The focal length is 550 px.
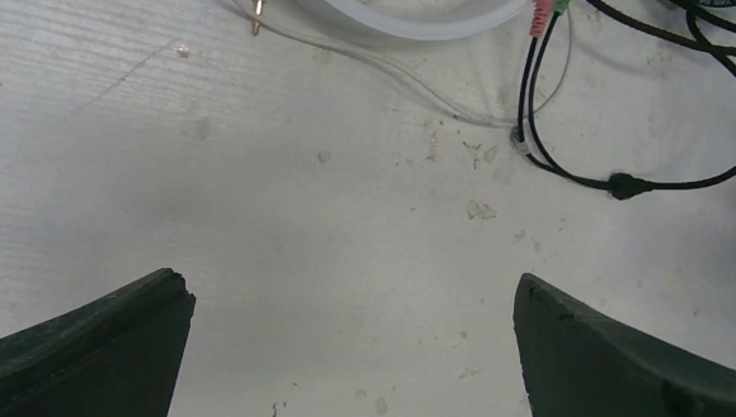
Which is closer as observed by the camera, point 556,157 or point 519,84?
point 519,84

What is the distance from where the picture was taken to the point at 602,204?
0.356 m

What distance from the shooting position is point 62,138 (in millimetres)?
214

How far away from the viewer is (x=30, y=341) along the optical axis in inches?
3.59

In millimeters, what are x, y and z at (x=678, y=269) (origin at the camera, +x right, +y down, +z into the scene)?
(231, 46, 404)

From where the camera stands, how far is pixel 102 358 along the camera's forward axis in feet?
0.329

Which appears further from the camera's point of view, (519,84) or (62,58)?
(519,84)

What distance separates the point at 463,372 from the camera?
328 mm

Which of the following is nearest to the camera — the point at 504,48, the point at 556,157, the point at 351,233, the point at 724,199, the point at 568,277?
the point at 351,233

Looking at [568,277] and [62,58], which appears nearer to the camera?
[62,58]

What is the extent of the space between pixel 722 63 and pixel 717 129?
0.046 m

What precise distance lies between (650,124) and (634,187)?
4.6 centimetres

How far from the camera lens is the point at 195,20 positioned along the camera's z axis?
22.8 centimetres

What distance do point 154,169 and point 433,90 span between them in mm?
142

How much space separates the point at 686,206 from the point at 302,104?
0.985 ft

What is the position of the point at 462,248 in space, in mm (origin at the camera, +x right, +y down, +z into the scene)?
(54, 23, 311)

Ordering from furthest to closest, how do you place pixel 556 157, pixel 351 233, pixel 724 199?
1. pixel 724 199
2. pixel 556 157
3. pixel 351 233

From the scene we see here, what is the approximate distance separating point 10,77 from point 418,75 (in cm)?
17.8

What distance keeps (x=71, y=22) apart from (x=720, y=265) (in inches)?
18.25

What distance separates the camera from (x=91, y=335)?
0.097 m

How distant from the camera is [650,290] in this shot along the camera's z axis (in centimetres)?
39.3

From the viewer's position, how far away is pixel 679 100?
1.216 feet

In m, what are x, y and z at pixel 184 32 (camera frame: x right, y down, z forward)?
(-0.076, -0.073, 0.227)
